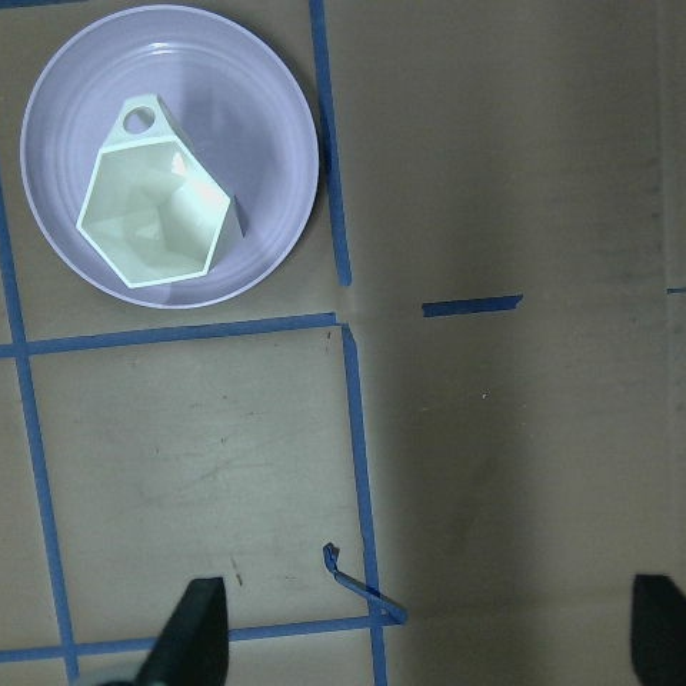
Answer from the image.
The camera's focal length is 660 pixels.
you're the gripper. is the plate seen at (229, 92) less than 0.2 m from your fingertips? Answer yes or no.
no

